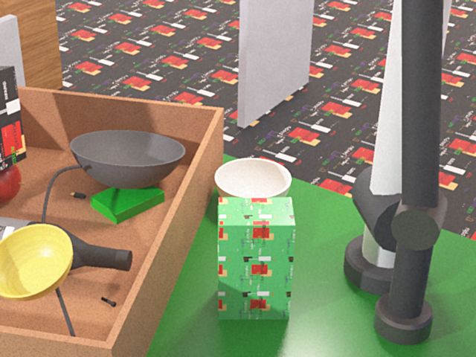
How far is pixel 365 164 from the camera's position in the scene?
3053mm

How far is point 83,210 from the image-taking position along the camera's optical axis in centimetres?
135.4

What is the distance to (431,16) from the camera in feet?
2.917

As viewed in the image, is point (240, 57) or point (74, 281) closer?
point (74, 281)

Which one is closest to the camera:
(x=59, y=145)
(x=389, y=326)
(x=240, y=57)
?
(x=389, y=326)

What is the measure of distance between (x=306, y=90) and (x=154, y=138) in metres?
2.196

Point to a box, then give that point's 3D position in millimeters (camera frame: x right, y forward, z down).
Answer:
(255, 258), at (23, 1086, 104)

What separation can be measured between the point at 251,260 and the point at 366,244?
0.653 feet

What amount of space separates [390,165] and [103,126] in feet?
1.900

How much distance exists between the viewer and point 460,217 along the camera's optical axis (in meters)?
2.772

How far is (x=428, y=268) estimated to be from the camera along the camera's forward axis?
3.496 ft

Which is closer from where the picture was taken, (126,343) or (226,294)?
(126,343)

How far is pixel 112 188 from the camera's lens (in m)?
1.375

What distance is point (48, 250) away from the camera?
42.92 inches

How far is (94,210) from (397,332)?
53.7 cm

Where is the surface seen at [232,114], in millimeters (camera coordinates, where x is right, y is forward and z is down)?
(-23, 3374, -261)

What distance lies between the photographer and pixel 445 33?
3.342 feet

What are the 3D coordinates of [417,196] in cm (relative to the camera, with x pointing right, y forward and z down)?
(21.6, 99.9, 2.2)
